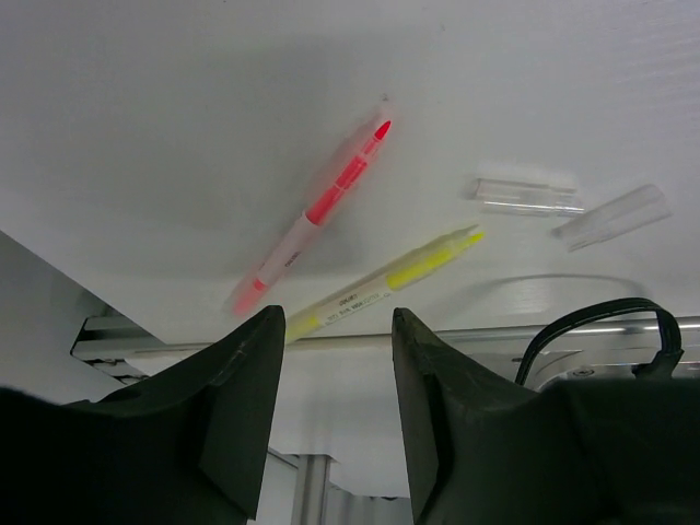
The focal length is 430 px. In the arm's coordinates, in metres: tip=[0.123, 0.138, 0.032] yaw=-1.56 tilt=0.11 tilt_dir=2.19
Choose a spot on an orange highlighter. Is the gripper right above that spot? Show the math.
Orange highlighter: at (314, 218)
Where the gripper would land: (345, 240)
Error right in the picture ≈ -0.011 m
Error up in the picture ≈ 0.013 m
Picture right, in the arm's axes = (cos(yaw), sin(yaw)) = (cos(-1.56), sin(-1.56)) = (0.011, -1.000)
Picture up, in the arm's axes = (-sin(yaw), cos(yaw)) = (1.000, 0.011)
Move = error right × picture right + error up × picture up = -0.011 × (0.011, -1.000) + 0.013 × (1.000, 0.011) = (0.013, 0.011) m
Target = tip + move = (0.123, 0.138) + (0.013, 0.011) = (0.136, 0.149) m
Length of the move = √(0.013² + 0.011²) = 0.017 m
Lined up (within 0.02 m)? 0.017 < 0.02, so yes
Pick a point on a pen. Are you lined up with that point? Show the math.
Pen: at (419, 263)
Where the gripper would land: (345, 240)
Error right in the picture ≈ 0.030 m
Error up in the picture ≈ -0.008 m
Picture right, in the arm's axes = (cos(yaw), sin(yaw)) = (cos(-1.56), sin(-1.56)) = (0.011, -1.000)
Picture up, in the arm's axes = (-sin(yaw), cos(yaw)) = (1.000, 0.011)
Move = error right × picture right + error up × picture up = 0.030 × (0.011, -1.000) + (-0.008) × (1.000, 0.011) = (-0.008, -0.030) m
Target = tip + move = (0.123, 0.138) + (-0.008, -0.030) = (0.115, 0.108) m
Length of the move = √((-0.008)² + (-0.030)²) = 0.031 m
Lined up (within 0.02 m)? 0.031 ≥ 0.02, so no
